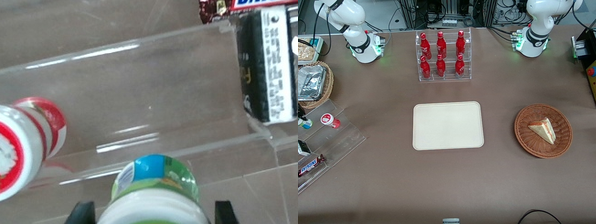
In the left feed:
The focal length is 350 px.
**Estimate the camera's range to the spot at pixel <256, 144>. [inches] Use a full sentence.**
In camera coordinates, the spot at pixel <256, 144> has a depth of 9.1 in.

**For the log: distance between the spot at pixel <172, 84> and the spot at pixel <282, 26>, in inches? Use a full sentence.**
The vector from the spot at pixel <172, 84> to the spot at pixel <282, 26> has a length of 6.5 in.

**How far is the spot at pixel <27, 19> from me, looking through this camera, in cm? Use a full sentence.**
The estimated depth of the spot at pixel <27, 19> from the camera is 36.5 cm.

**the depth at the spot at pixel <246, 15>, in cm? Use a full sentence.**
From the viewpoint of this photo, the spot at pixel <246, 15> is 23.0 cm away.

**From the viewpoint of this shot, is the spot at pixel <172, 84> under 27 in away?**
yes

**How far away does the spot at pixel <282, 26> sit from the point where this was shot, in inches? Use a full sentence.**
In this image, the depth of the spot at pixel <282, 26> is roughly 8.4 in.

